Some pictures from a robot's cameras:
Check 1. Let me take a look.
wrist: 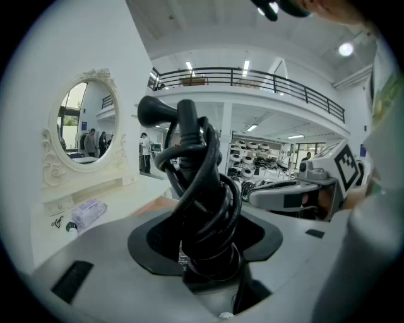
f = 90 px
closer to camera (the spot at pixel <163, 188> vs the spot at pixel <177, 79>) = the spot at pixel <163, 188>
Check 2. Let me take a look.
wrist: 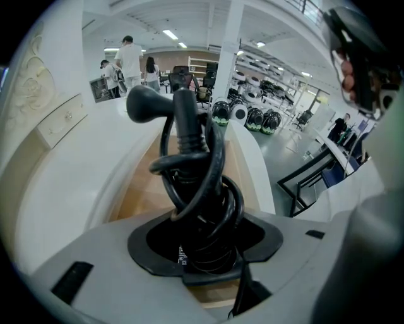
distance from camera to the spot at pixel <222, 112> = 1.52 m
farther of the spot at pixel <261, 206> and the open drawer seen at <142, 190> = the open drawer seen at <142, 190>
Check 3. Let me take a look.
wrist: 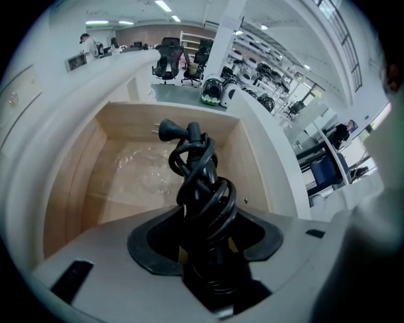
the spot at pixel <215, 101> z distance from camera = 1.40 m
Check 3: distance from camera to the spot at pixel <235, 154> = 0.15 m
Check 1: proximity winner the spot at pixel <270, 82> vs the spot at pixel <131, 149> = the spot at pixel <131, 149>
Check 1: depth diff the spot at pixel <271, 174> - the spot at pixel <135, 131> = 2.15 m
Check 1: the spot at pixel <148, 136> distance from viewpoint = 3.50 m
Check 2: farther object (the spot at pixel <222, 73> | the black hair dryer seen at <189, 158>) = the spot at pixel <222, 73>
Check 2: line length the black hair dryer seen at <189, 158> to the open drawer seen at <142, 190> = 0.20 m
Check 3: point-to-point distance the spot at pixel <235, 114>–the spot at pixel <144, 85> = 0.21 m
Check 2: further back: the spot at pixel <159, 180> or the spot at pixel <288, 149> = the spot at pixel <288, 149>
